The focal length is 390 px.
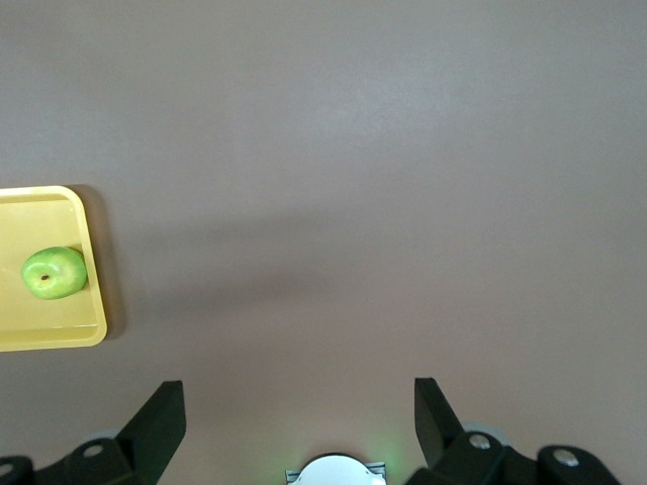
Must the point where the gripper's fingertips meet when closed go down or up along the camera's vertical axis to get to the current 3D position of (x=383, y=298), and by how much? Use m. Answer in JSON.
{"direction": "down", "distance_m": 0.031}

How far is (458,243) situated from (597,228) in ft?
0.730

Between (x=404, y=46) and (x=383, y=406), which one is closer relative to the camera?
(x=404, y=46)

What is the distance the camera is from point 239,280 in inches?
25.46

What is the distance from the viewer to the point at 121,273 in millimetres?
646

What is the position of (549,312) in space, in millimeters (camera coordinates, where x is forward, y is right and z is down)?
(652, 375, 115)

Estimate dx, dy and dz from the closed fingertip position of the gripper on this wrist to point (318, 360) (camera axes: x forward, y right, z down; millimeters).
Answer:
(515, -2, 142)

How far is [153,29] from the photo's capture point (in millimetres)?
559

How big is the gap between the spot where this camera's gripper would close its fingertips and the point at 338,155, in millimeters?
477

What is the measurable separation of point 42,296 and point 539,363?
0.814 meters

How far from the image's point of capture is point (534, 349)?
66.8 centimetres

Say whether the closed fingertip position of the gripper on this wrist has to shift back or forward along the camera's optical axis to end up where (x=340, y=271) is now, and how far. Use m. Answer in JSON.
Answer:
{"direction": "forward", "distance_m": 0.477}

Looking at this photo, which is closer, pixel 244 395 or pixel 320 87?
pixel 320 87

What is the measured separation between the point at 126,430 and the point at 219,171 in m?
0.528

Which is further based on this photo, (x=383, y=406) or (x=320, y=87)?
(x=383, y=406)

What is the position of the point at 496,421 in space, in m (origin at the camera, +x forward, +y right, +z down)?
(0.703, 0.309, 0.322)

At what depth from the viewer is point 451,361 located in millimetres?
676

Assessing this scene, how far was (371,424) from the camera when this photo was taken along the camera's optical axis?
70.7 centimetres

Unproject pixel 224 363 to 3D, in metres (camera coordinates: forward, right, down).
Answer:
(0.683, -0.177, 0.209)

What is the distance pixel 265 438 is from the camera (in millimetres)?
718

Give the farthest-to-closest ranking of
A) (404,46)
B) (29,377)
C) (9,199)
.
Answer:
(29,377) > (9,199) > (404,46)

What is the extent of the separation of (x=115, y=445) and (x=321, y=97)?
21.52 inches

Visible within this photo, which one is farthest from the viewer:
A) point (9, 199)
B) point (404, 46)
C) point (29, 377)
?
point (29, 377)

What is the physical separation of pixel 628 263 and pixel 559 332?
0.511 feet

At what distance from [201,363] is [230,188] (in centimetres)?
31.2

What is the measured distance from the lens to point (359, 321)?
0.661 m

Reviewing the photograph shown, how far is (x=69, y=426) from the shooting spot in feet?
2.357
